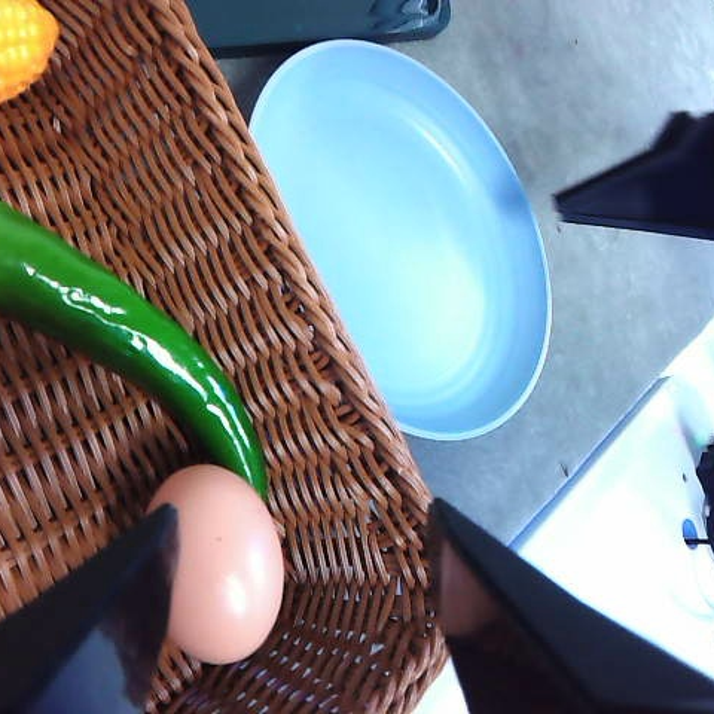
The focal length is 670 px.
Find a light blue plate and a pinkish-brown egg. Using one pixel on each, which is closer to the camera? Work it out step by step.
Light blue plate: pixel (403, 194), depth ≈ 37.0 cm
Pinkish-brown egg: pixel (228, 573), depth ≈ 20.2 cm
Depths: 20.2 < 37.0
Closer to the camera: pinkish-brown egg
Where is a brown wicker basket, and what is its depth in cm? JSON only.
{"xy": [36, 454], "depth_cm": 21.7}
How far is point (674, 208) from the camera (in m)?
0.331
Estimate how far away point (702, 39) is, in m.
0.724
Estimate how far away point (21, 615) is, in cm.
8.5
